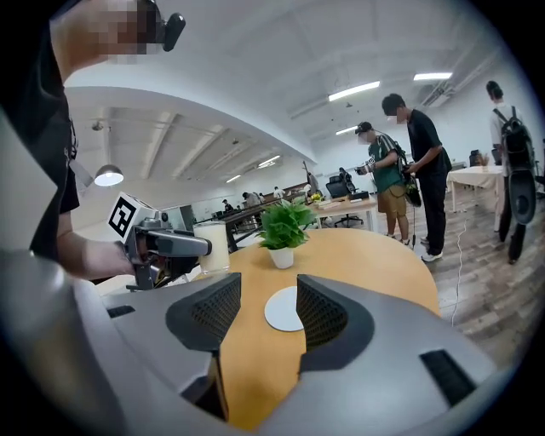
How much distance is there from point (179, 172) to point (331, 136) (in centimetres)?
711.1

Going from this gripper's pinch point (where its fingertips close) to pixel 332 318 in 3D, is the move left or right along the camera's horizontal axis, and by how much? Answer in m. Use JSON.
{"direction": "right", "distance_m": 0.040}

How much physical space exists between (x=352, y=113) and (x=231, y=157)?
515.0cm

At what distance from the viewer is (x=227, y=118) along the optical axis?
1.393 metres

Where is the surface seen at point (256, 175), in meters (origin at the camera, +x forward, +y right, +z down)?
(5.953, -0.691, -1.824)

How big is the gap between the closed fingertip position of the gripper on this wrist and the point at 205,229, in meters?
0.130

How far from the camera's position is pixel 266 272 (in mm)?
530

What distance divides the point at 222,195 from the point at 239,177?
1.192 metres

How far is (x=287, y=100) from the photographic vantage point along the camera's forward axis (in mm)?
2827

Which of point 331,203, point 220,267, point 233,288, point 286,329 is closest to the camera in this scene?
point 233,288

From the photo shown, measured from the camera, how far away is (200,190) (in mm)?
5726

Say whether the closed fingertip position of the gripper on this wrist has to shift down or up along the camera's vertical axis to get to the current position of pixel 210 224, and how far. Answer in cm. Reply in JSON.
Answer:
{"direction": "up", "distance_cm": 3.7}

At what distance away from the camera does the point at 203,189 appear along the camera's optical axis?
5.749 metres

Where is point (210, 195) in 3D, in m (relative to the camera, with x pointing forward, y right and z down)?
(5.722, -2.857, -0.886)

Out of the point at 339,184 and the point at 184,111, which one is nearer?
the point at 184,111

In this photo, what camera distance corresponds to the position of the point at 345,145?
16.635ft

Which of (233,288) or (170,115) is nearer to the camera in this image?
(233,288)

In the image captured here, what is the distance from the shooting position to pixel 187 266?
0.212 metres

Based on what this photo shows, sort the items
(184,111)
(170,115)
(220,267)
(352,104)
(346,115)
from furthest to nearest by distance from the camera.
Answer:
(346,115) → (352,104) → (170,115) → (184,111) → (220,267)

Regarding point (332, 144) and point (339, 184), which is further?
point (332, 144)

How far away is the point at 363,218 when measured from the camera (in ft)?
9.209

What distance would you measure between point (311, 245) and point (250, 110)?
89.42 inches

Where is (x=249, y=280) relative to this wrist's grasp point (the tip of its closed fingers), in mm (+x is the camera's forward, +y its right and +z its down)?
(389, -81, 223)

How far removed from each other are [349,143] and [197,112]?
20.630ft

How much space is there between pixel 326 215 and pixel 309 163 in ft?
15.130

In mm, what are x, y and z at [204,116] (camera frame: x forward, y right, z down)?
(1202, -783, -1155)

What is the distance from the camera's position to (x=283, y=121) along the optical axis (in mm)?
3007
